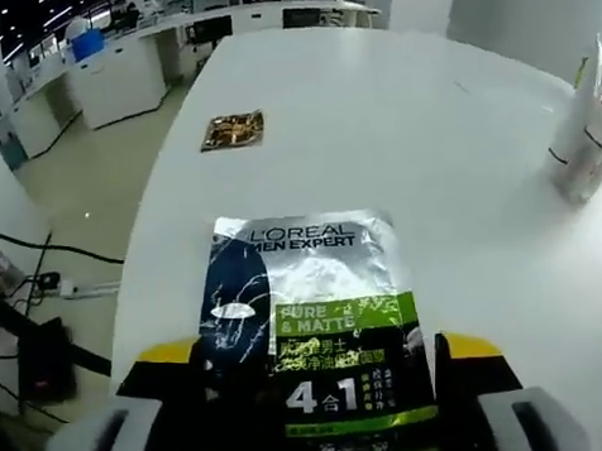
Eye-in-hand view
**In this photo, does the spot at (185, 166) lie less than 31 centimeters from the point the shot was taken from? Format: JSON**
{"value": true}

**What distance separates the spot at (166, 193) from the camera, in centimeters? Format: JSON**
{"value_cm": 20.5}

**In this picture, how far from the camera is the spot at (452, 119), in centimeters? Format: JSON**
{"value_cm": 27.6}

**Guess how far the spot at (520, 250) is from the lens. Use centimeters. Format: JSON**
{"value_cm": 15.3}

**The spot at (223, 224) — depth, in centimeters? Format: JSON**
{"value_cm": 18.1}

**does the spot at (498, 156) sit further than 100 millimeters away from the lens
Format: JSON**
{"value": true}

